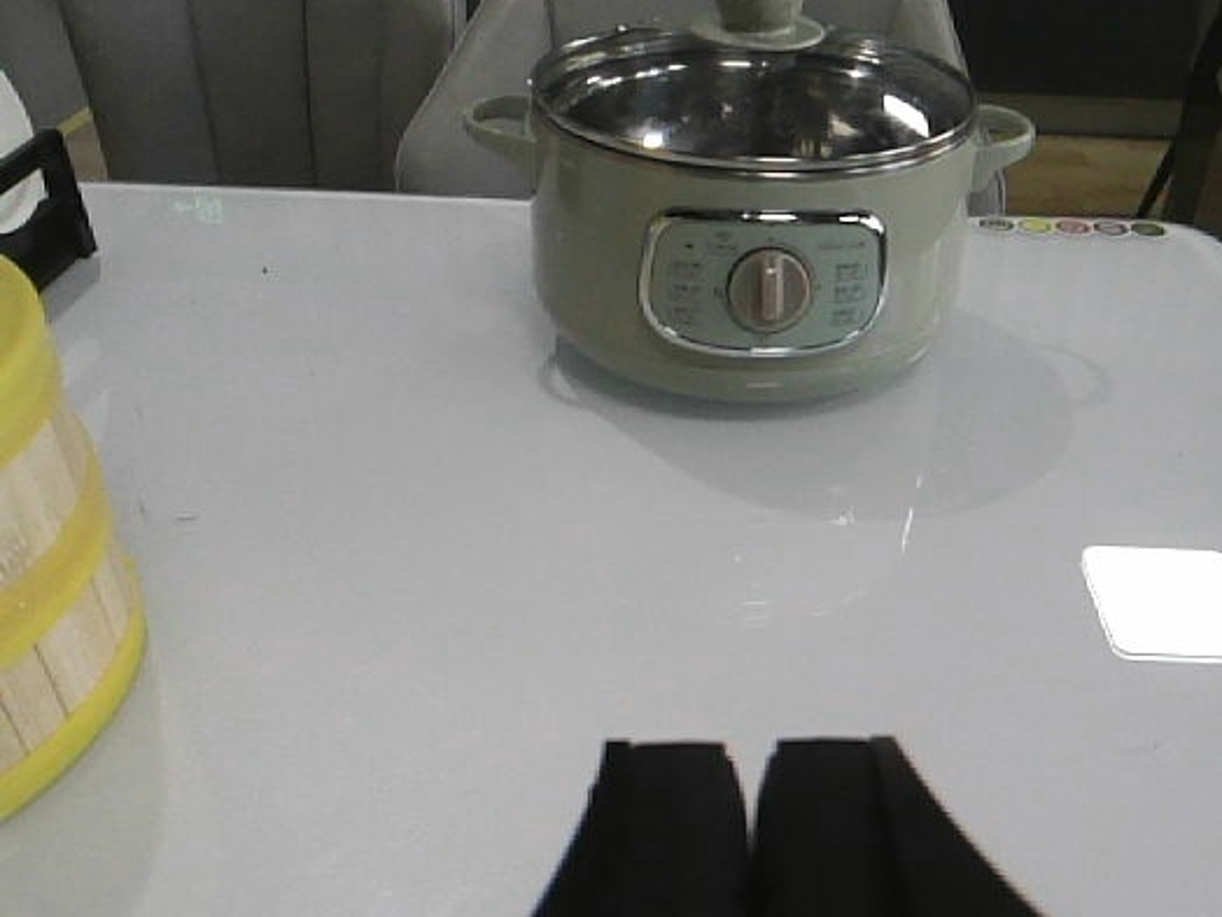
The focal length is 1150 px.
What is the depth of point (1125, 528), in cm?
55.4
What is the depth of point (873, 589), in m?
0.51
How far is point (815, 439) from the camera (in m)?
0.60
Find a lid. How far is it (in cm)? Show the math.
Pixel: (614, 78)
Edges: (534, 98), (973, 103)
Size in the image = sqrt((973 - 534)**2 + (103 - 98)**2) = 439 px
True size ~ 22.9 cm
Depth = focal length * true size / size in the image = 1150 * 22.9 / 439 = 60.0 cm
